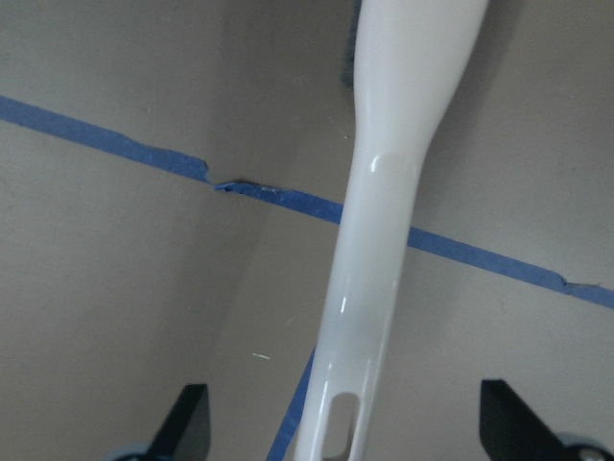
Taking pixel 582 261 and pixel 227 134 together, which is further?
pixel 582 261

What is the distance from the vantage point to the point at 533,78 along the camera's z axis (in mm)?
193

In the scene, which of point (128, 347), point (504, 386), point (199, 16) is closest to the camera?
point (504, 386)

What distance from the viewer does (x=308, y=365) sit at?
0.244m

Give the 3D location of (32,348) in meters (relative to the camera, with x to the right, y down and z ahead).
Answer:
(-0.147, 0.063, 0.231)

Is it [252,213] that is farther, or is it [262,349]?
[262,349]

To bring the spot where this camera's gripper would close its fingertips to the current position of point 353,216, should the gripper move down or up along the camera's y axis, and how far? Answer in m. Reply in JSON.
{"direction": "up", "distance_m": 0.064}

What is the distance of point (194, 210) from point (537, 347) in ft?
0.657

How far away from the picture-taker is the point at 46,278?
216 millimetres

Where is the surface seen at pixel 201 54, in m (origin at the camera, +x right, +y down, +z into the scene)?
(-0.046, -0.071, 0.183)

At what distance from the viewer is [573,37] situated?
18.7 centimetres

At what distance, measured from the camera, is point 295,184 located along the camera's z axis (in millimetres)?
206

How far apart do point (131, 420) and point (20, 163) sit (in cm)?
15.1

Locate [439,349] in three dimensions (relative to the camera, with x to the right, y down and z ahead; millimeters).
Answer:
(70, 67, 245)

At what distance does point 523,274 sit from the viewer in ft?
0.754

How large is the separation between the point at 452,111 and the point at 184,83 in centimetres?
11.7

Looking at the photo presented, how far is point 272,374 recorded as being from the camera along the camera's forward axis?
0.804 ft

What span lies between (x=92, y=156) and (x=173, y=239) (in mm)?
51

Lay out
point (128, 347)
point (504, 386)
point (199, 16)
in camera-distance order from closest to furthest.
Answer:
point (504, 386) → point (199, 16) → point (128, 347)

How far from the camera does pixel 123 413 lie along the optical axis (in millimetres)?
250

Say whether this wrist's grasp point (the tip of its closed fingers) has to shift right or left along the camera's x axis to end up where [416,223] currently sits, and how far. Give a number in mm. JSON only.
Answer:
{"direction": "right", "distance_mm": 40}

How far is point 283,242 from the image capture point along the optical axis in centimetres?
21.6

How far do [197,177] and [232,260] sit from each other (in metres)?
0.045

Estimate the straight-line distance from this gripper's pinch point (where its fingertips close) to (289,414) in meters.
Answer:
0.111

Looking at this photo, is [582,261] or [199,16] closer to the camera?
[199,16]

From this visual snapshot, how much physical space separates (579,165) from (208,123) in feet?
0.568

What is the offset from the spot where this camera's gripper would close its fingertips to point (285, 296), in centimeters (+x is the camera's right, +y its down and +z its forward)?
(-2.5, -2.5, 6.8)
